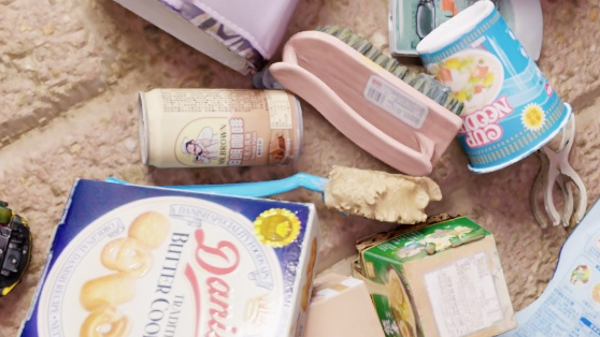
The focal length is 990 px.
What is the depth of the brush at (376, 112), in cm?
75.0
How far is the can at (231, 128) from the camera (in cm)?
74.5
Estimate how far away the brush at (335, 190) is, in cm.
76.5
